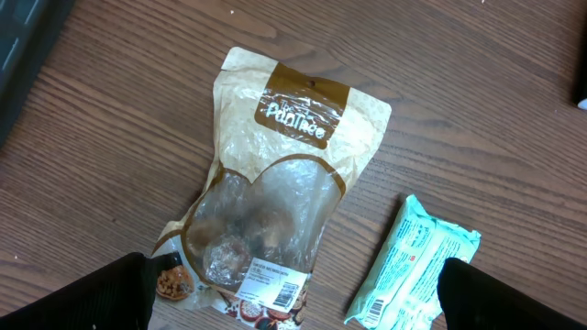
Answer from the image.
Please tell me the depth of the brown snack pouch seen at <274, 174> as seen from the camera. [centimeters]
About 24.7 cm
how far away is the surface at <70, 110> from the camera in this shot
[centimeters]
About 25.9 cm
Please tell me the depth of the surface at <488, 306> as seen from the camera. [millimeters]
About 72 mm
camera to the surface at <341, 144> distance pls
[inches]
About 10.3 in
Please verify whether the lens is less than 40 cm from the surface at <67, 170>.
Yep
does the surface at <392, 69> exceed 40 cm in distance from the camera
Nope
